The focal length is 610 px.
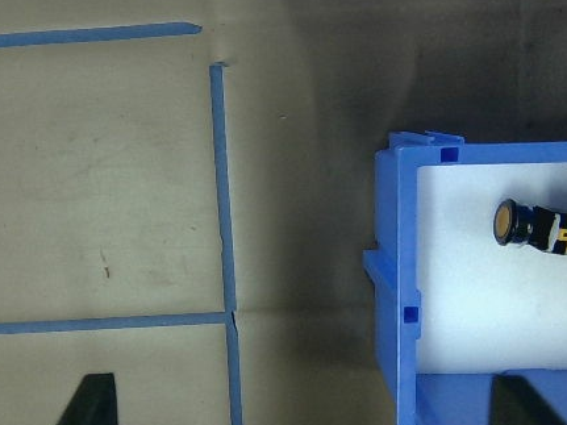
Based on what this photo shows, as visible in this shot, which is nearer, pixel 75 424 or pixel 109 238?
pixel 75 424

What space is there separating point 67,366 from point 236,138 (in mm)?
232

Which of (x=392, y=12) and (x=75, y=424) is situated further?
(x=392, y=12)

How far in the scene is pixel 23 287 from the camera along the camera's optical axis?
0.48 metres

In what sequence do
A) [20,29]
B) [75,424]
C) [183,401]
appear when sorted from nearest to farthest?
[75,424]
[20,29]
[183,401]

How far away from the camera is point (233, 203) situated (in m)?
0.47

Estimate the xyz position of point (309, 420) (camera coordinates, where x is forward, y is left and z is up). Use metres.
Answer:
(0.507, -0.021, -0.170)

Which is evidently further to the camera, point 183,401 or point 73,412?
point 183,401

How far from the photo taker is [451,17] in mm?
448

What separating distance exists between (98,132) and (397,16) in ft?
0.79

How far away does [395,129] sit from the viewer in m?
0.46

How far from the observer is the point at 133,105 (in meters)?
0.45

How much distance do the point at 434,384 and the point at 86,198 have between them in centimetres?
30.6

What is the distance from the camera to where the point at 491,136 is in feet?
1.53

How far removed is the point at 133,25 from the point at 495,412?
38.5 centimetres

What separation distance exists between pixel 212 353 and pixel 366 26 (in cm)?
28.0

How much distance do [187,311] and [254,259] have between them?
68 mm

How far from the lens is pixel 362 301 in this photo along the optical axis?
488 millimetres

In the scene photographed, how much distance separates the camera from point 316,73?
1.484ft

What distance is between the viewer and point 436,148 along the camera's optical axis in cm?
33.9

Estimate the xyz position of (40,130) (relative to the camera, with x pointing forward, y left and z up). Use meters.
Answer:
(0.453, 0.186, 0.062)

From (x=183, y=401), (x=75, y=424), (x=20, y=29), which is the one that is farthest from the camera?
(x=183, y=401)

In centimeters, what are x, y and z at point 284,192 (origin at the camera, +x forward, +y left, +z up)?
(46.9, -0.1, 1.5)
